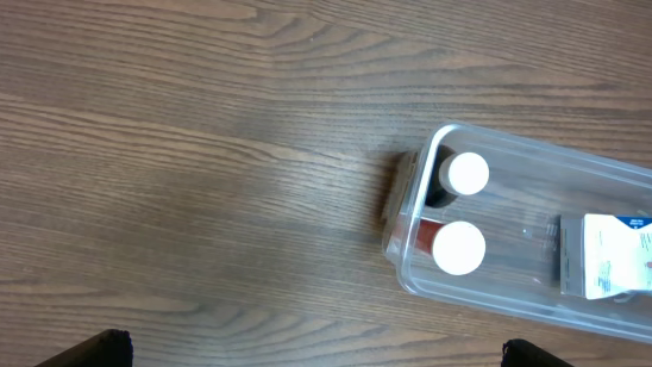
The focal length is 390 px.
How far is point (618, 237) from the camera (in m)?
0.36
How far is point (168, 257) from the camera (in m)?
0.36
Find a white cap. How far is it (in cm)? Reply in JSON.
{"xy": [459, 240], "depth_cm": 24.6}
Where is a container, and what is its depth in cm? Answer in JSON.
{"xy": [552, 182], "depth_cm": 39.8}
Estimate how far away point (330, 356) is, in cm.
38.7
